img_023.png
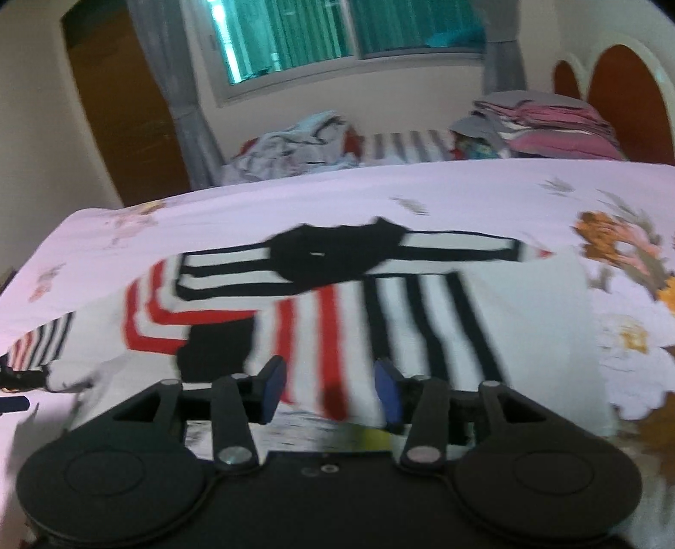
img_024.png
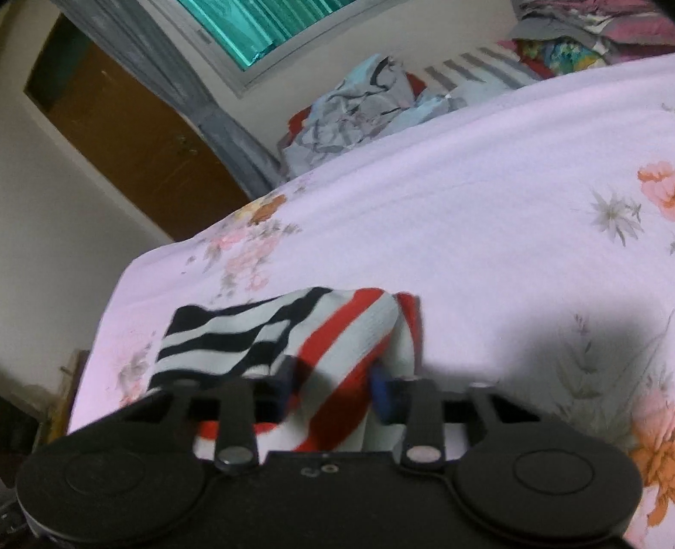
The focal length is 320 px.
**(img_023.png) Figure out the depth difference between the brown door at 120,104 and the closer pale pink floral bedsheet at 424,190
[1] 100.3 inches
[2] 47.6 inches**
2

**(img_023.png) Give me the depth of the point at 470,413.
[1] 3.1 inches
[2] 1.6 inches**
1

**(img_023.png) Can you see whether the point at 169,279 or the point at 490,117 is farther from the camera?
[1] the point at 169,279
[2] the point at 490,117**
2

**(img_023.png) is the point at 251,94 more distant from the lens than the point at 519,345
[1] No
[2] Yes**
2

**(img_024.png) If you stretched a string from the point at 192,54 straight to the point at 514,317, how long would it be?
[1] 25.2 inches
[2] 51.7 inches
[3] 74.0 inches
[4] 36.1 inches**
3

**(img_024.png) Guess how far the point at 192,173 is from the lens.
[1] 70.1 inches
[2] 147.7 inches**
1

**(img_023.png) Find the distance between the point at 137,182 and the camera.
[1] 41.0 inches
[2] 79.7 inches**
2

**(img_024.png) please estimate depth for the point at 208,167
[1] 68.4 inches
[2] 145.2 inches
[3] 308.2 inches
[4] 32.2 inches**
1

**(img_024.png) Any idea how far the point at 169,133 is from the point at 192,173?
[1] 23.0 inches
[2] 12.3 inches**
2

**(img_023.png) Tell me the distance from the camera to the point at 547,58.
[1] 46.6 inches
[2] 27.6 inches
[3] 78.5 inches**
1

